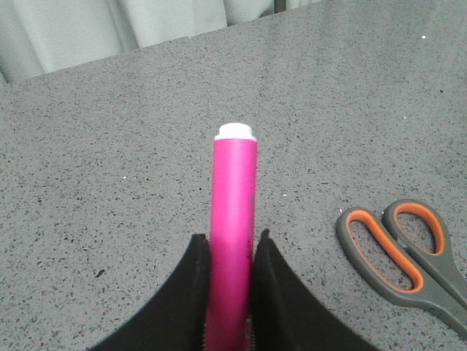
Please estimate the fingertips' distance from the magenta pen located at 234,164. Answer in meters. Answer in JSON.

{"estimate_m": 0.034}

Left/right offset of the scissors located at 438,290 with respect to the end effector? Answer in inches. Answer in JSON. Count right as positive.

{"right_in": 5.1}

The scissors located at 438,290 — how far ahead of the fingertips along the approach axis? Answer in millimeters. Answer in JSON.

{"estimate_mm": 83}

